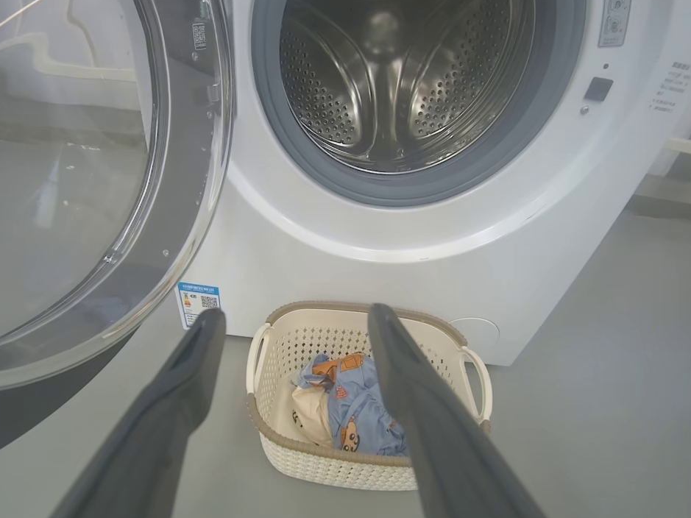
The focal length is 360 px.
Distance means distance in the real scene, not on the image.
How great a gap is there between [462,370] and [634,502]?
0.949 feet

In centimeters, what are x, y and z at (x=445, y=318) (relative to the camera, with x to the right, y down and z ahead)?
(14.8, 9.1, 57.2)

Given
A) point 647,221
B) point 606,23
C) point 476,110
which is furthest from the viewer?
point 647,221

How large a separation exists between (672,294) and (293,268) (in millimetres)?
940

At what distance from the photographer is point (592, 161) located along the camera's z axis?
1.386ft

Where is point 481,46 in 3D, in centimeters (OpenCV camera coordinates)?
(16.2, -25.4, 44.7)

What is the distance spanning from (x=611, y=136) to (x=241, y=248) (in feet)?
1.464

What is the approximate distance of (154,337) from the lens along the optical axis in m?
0.595

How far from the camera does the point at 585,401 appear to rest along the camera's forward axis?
2.088 ft

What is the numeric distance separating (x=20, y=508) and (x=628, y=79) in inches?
31.90

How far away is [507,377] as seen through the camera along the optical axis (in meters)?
0.650

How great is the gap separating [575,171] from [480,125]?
4.54 inches

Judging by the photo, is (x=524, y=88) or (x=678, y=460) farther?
(x=678, y=460)

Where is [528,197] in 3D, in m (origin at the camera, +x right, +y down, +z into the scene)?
(0.218, -0.074, 0.462)

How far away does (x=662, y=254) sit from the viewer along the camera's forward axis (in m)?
1.077

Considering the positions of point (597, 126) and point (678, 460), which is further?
point (678, 460)

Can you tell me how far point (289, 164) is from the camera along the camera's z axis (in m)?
0.431

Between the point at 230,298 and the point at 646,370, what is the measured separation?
756 millimetres

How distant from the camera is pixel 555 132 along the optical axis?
417mm

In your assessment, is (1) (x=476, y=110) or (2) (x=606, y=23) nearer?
(2) (x=606, y=23)

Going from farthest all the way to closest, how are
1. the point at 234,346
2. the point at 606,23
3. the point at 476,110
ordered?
1. the point at 234,346
2. the point at 476,110
3. the point at 606,23

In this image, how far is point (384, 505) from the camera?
18.10 inches

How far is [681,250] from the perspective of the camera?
3.656 feet
